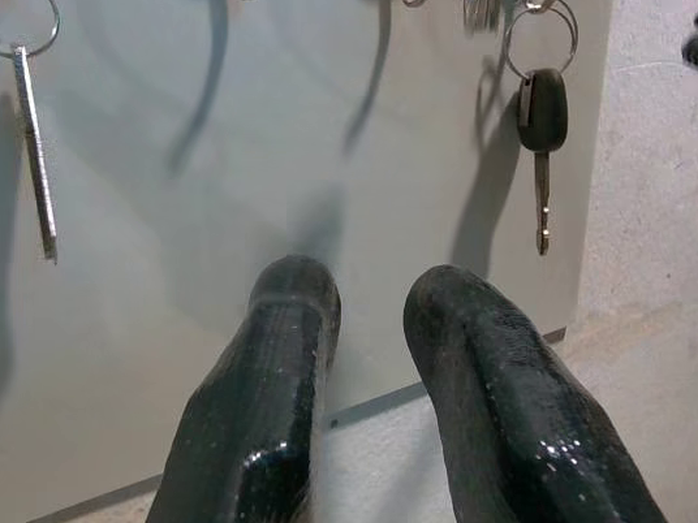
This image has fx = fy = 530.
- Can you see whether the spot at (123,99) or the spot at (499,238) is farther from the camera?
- the spot at (499,238)
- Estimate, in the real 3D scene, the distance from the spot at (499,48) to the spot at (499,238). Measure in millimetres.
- 81 mm
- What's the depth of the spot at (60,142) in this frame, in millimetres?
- 141 mm
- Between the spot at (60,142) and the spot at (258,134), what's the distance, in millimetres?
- 58 mm
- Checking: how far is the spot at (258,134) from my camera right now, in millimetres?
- 169 mm
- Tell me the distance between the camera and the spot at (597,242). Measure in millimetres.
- 280 mm
